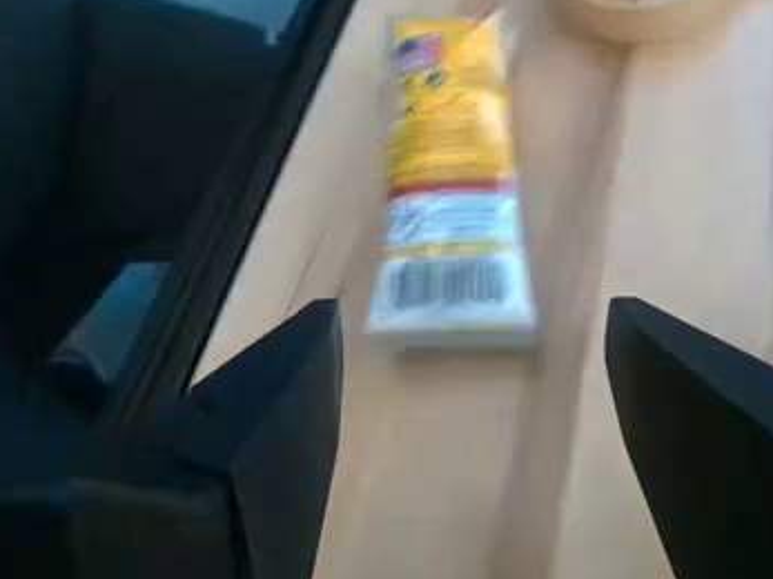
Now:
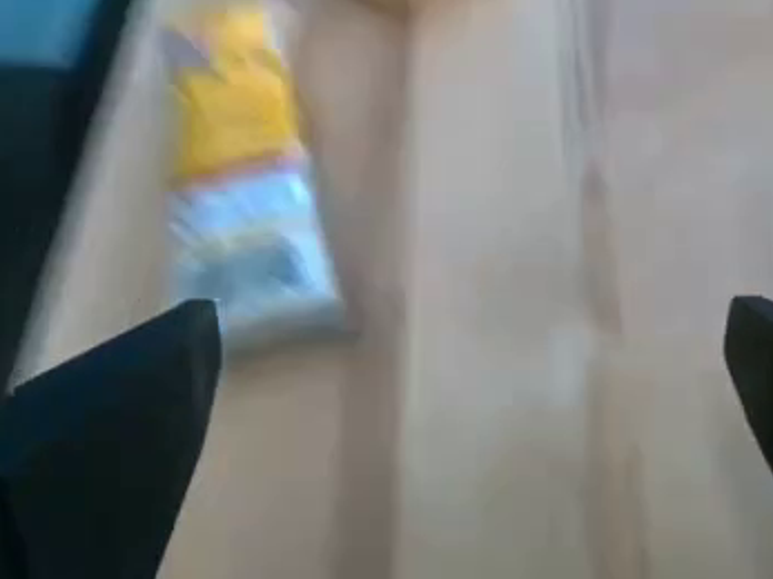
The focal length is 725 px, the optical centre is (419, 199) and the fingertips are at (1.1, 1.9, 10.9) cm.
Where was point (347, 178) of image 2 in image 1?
[546, 205]
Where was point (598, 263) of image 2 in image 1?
out of view
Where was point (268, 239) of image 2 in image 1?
[471, 253]
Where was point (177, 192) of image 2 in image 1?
[386, 189]
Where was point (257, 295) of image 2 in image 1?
[455, 303]
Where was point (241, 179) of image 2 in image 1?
[451, 189]
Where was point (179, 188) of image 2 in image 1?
[389, 185]
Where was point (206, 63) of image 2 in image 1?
[425, 70]
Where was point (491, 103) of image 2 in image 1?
[699, 161]
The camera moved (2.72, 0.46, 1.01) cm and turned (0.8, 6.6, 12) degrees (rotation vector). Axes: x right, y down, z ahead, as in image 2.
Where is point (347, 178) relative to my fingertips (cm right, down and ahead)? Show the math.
Match in image 1: (546, 205)
Lens distortion: small
Without the rotation = (546, 205) rotated by (-0.8, -6.6, -12) degrees = (461, 197)
Shift in x = 461 - 347 = 114 px
Pixels from centre = 461 - 419 = 42 px
Depth = (focal length · move right - pixels from centre · move ahead) / shift = (725 · 2.72 - 42 · 1.01) / 114 = (1972 - 42.42) / 114 = 1929.58 / 114 = 16.9 cm
Right of the camera = (x - centre x) · depth / focal length = (347 - 419) · 16.9 / 725 = -1.7 cm
Down from the camera = (y - centre y) · depth / focal length = (178 - 199) · 16.9 / 725 = -0.5 cm
From the fingertips = (right, down, depth) - fingertips = (-1.7, -0.5, 16.9) - (1.1, 1.9, 10.9) = (-2.8, -2.4, 6.0) cm
Would the fingertips close on that exact spot? no
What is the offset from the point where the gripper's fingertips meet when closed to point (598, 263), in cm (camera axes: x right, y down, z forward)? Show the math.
Match in image 1: out of view, so can't triangulate
Depth by eye ≈ 14.4 cm
Right of the camera = (x - centre x) · depth / focal length = (598 - 419) · 14.4 / 725 = 3.6 cm
Down from the camera = (y - centre y) · depth / focal length = (263 - 199) · 14.4 / 725 = 1.3 cm
From the fingertips = (right, down, depth) - fingertips = (3.6, 1.3, 14.4) - (1.1, 1.9, 10.9) = (2.5, -0.6, 3.5) cm
Would the fingertips close on that exact spot? no
